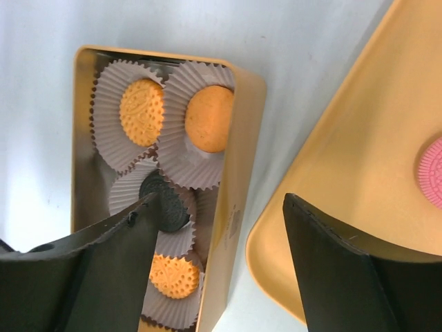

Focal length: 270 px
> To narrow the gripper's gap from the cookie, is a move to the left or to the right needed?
left
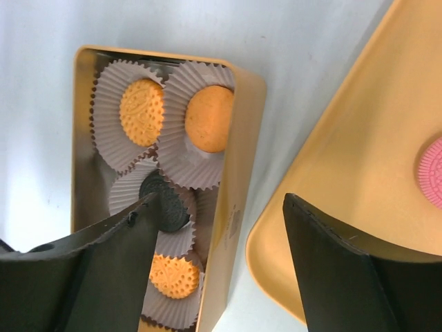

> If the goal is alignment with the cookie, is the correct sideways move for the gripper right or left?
left
